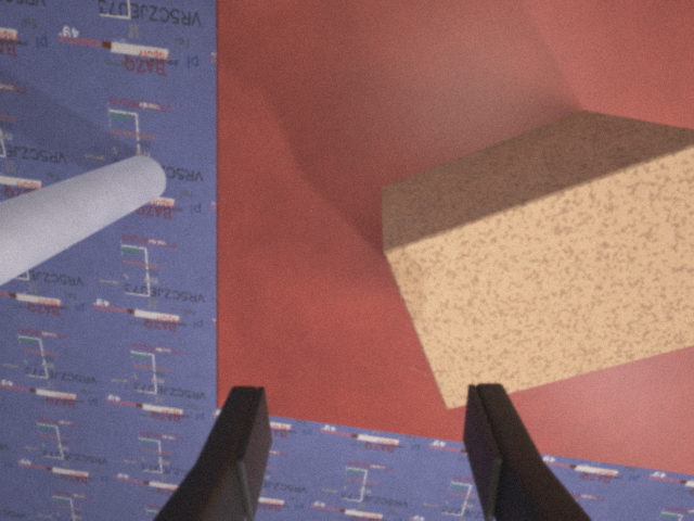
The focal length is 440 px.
Can you see whether point 605,269 or point 297,455 is farther from the camera? Answer: point 297,455
Can you see whether point 242,207 or the box located at 548,253 is farther from the camera? Answer: point 242,207
Can you see whether point 35,498 or point 574,344 is farther from the camera? Answer: point 35,498
Can you see whether point 291,29 or point 567,479 is farther from the camera? Answer: point 567,479
